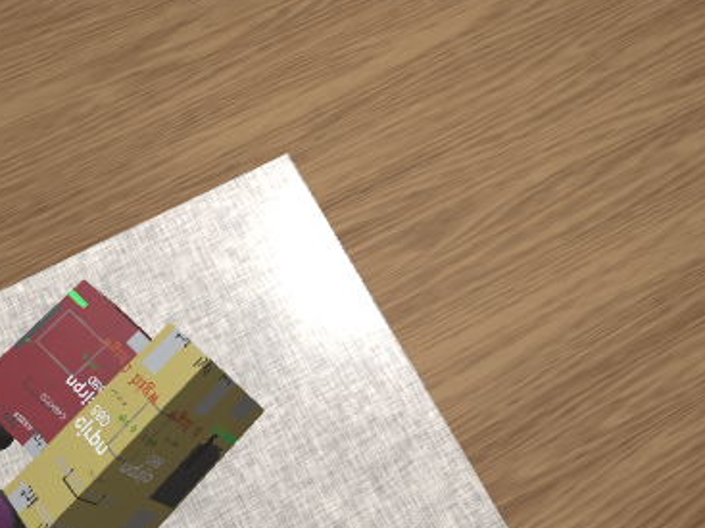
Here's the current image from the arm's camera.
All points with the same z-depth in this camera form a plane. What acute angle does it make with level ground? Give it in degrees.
20°
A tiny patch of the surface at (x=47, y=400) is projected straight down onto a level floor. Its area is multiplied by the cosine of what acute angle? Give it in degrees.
0°
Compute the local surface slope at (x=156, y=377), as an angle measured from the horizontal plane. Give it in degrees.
20°
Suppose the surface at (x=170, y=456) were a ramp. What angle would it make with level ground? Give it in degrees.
70°
